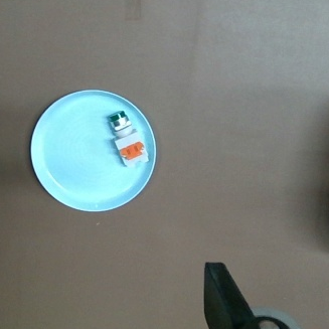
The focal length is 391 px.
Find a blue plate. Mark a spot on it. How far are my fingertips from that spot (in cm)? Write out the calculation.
Where the fingertips would meet: pixel (91, 273), depth ≈ 16.4 cm
Blue plate: pixel (73, 172), depth ≈ 59.2 cm
Forward = object depth - fingertip depth = 59.2 - 16.4 = 42.8 cm
Right of the fingertips ≈ -5.5 cm
Down from the fingertips ≈ 0.8 cm
Straight-line distance = sqrt(forward^2 + right^2 + down^2) = sqrt(42.8^2 + (-5.5)^2 + 0.8^2) = 43.2 cm
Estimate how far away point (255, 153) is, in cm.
58.9
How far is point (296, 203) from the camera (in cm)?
60.2
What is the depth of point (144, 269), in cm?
62.3
